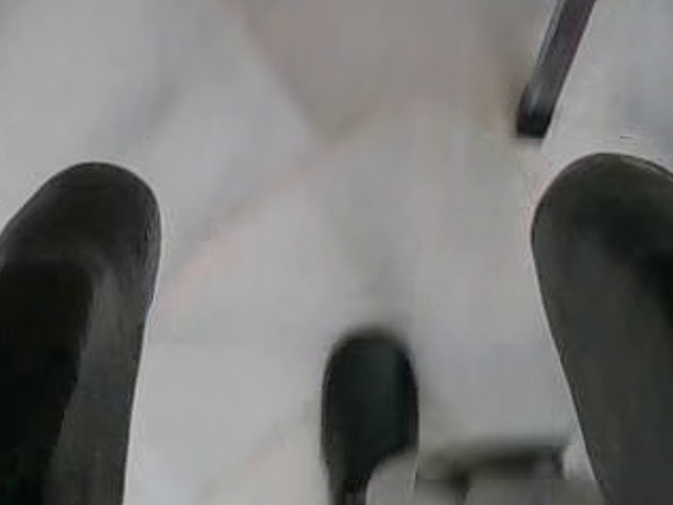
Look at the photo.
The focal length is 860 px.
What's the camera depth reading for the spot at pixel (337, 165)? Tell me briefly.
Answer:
Depth: 25.6 inches.
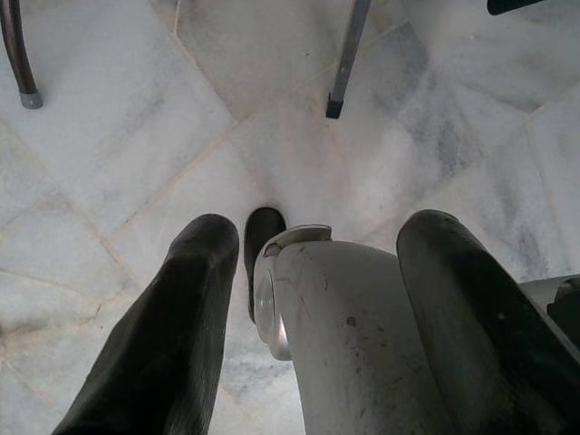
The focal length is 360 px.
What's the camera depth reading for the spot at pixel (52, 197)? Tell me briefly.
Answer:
Depth: 22.3 inches.
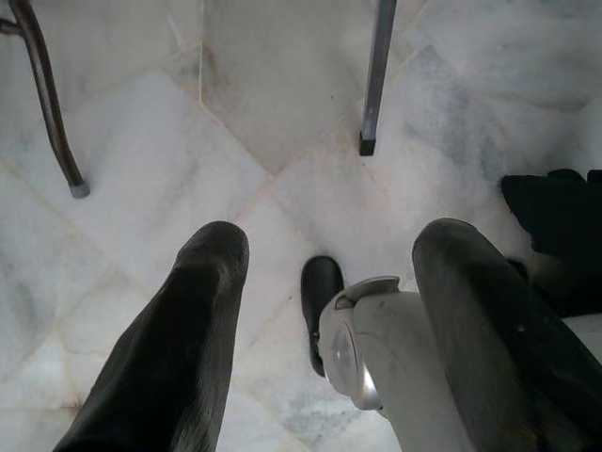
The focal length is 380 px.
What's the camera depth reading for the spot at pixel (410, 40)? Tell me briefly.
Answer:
Depth: 24.3 inches.
